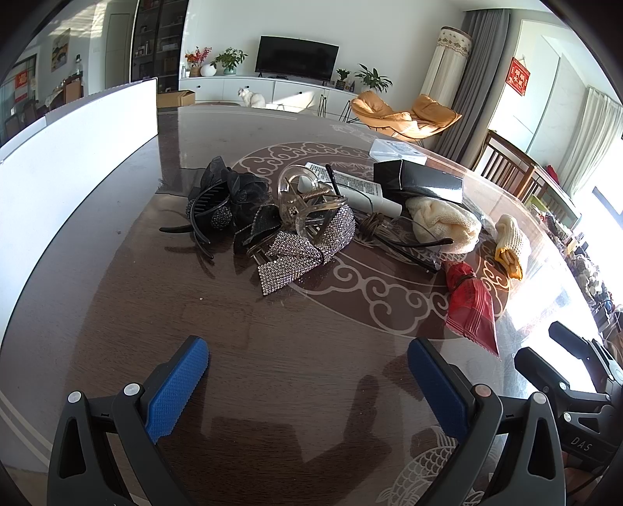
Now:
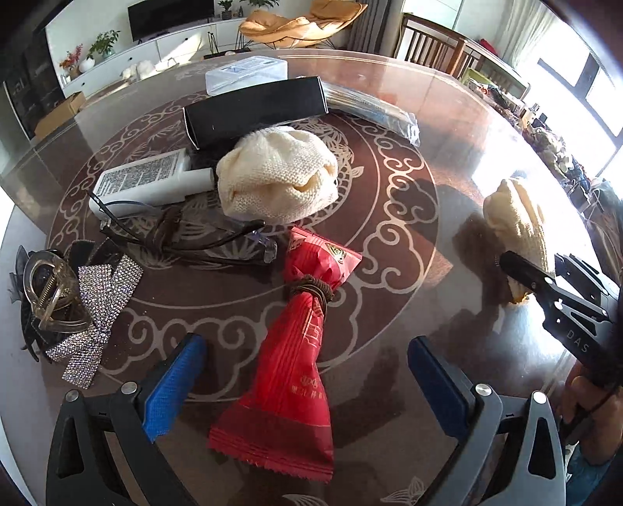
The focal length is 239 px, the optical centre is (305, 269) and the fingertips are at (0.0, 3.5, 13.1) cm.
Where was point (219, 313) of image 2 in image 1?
[405, 285]
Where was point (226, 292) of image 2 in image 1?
[406, 276]
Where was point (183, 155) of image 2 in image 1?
[380, 188]
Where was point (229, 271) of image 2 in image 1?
[408, 267]
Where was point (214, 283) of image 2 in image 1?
[402, 268]
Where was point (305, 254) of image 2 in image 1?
[466, 267]
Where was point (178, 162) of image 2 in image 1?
[378, 189]
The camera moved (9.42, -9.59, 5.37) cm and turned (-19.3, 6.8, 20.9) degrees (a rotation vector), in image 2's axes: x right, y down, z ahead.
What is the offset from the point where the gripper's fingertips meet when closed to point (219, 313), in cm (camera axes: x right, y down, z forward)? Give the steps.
In image 1: (405, 285)
Lens distortion: too large to triangulate
Depth by eye ≈ 12.2 cm
Right of the camera ≈ -4.6 cm
Down from the camera ≈ 2.4 cm
Offset = (right, down, depth) − fingertips = (-4.6, 2.4, 12.2) − (0.0, 3.5, 13.1) = (-4.6, -1.1, -0.9) cm
Between the fingers? maybe
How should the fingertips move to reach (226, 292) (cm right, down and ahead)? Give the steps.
In image 1: (406, 276)
Lens distortion: too large to triangulate
Depth by eye ≈ 12.7 cm
Right of the camera = (x − centre x) × depth / focal length = (226 − 305) × 12.7 / 239 = -4.2 cm
Down from the camera = (y − centre y) × depth / focal length = (292 − 269) × 12.7 / 239 = 1.2 cm
Offset = (right, down, depth) − fingertips = (-4.2, 1.2, 12.7) − (0.0, 3.5, 13.1) = (-4.2, -2.3, -0.4) cm
Between the fingers? no
